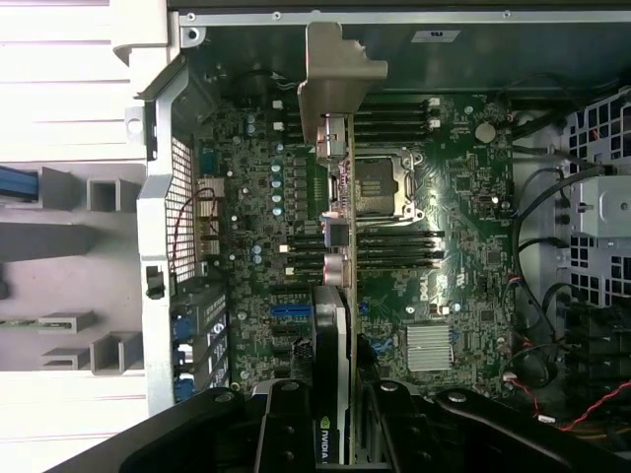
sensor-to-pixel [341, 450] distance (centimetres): 13.2
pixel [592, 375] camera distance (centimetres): 31.8
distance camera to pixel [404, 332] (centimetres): 38.3
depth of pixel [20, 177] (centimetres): 32.9
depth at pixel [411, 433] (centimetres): 8.1
